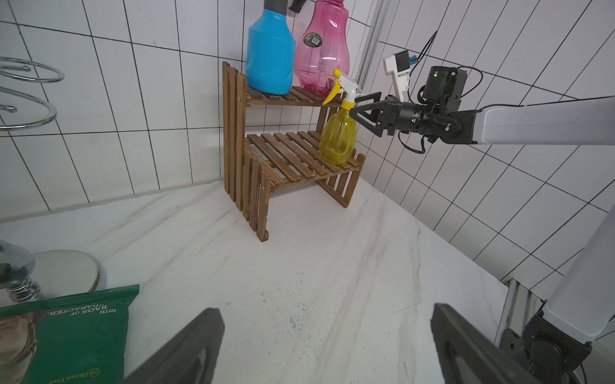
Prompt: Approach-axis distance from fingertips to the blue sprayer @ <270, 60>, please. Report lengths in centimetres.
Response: 39.7cm

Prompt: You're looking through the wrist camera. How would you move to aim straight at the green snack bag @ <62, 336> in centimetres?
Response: Left: 29.0cm, then down: 15.8cm

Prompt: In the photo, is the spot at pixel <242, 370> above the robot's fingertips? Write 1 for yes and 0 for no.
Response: 0

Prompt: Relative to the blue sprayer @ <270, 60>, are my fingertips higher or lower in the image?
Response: Lower

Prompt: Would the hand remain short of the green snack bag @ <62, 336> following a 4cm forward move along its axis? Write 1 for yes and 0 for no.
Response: 1

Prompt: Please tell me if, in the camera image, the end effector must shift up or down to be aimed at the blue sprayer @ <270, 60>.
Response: Up

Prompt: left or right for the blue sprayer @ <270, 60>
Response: Left

